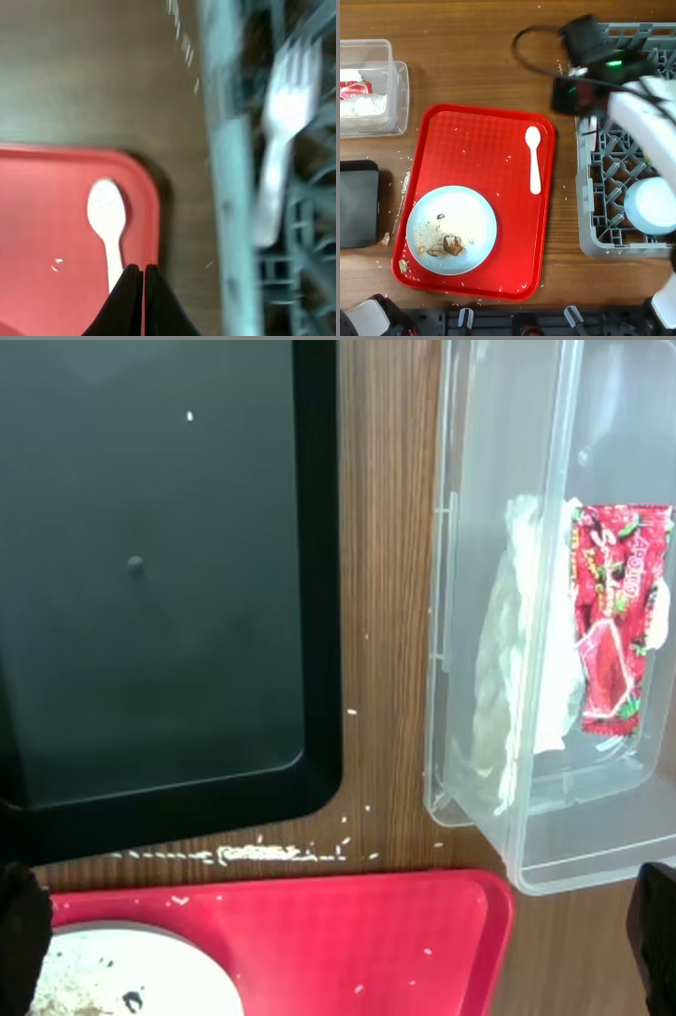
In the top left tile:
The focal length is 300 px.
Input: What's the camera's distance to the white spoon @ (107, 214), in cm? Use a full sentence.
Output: From the lens, the white spoon @ (107, 214) is about 26.1 centimeters away.
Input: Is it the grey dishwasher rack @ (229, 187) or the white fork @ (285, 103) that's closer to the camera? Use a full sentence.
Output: Comparing how far the grey dishwasher rack @ (229, 187) and the white fork @ (285, 103) are from the camera, the nearer is the grey dishwasher rack.
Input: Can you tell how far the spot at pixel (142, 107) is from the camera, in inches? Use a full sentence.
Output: Relative to the camera, the spot at pixel (142, 107) sits at a depth of 10.2 inches.
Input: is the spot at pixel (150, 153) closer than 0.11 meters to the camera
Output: no
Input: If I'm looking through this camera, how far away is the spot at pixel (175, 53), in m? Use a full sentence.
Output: The spot at pixel (175, 53) has a depth from the camera of 0.252 meters.
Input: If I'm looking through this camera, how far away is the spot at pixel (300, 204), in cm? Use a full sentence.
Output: The spot at pixel (300, 204) has a depth from the camera of 23.6 centimeters.
